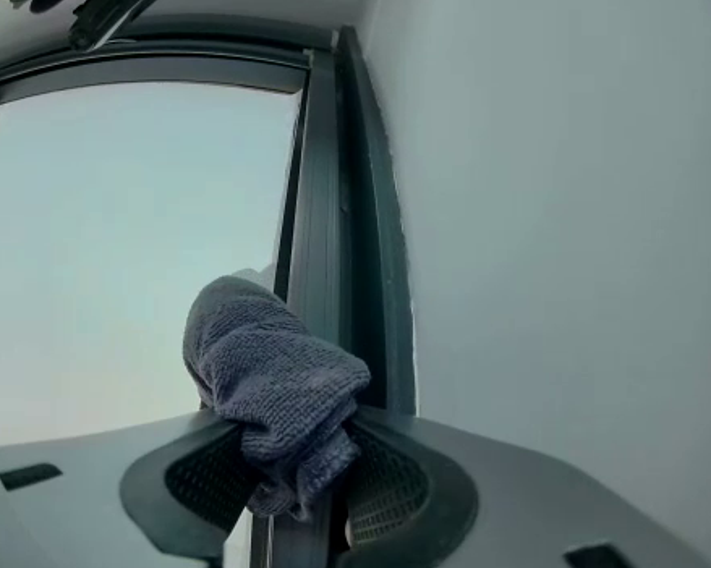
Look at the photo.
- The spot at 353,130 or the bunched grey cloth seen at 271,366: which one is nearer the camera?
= bunched grey cloth seen at 271,366
